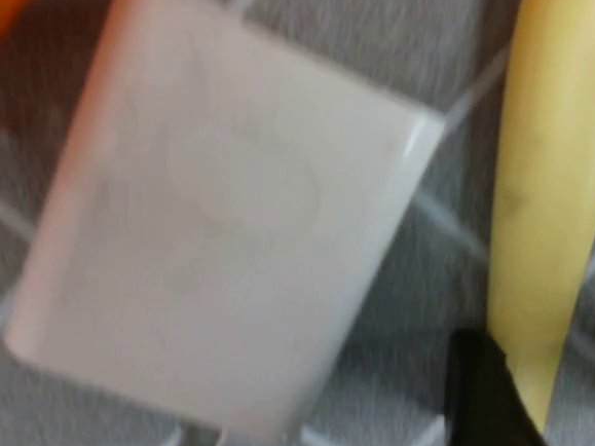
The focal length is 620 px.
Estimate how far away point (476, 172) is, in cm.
11.0
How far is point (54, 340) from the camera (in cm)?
8.2
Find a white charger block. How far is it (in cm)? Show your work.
Pixel: (236, 180)
Endpoints: (124, 396), (287, 45)
Apparent size = √((287 − 124)² + (396 − 45)²) = 387 px
True size ≈ 5.1 cm
Distance from the camera = focal length × true size / apparent size = 620 × 5.1 / 387 = 8.2 cm
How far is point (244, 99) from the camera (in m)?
0.08
